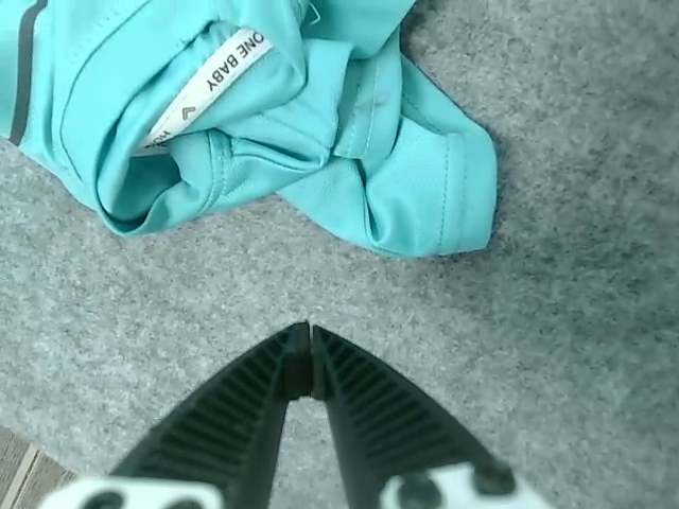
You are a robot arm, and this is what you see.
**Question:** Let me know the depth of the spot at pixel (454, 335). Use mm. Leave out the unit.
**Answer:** 193

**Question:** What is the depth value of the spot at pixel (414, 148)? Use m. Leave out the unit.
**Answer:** 0.170

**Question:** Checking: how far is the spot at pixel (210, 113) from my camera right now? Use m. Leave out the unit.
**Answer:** 0.157

